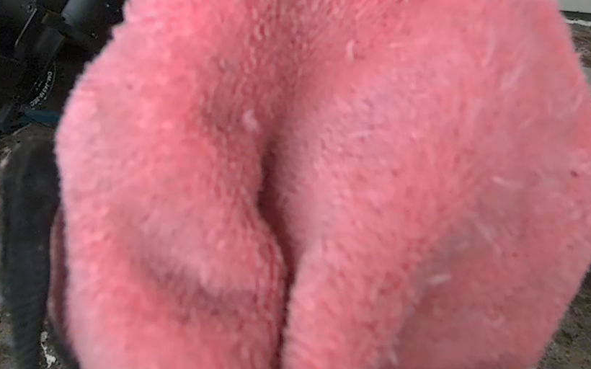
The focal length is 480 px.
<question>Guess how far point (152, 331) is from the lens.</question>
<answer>Estimated at 72 millimeters.</answer>
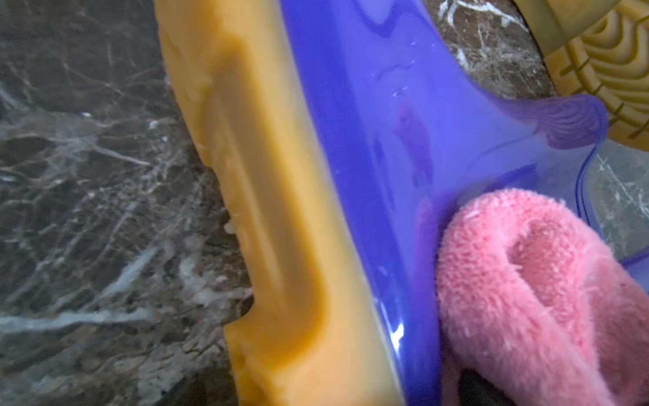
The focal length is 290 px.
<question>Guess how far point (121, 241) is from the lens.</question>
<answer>Estimated at 101 millimeters.</answer>
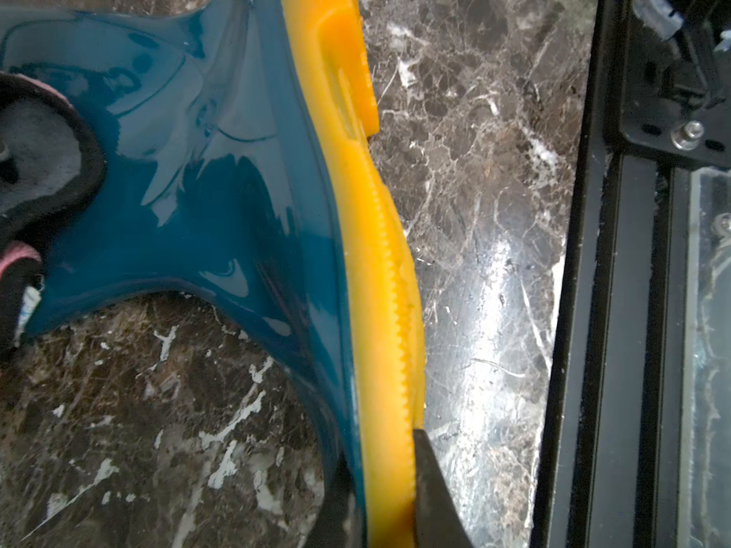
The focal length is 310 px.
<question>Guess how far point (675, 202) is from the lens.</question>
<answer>Estimated at 159 millimeters.</answer>
